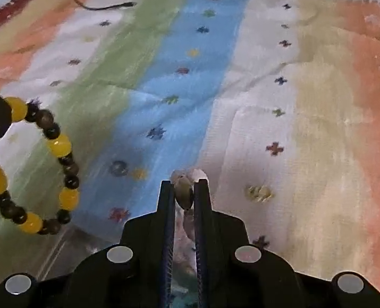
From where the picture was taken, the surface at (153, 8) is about 22.7 in away.
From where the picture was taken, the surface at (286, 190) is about 12.9 in away.
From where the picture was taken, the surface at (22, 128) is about 15.7 in away.
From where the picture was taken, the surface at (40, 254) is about 11.6 in away.
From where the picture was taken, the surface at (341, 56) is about 18.0 in away.
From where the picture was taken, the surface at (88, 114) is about 16.3 in away.
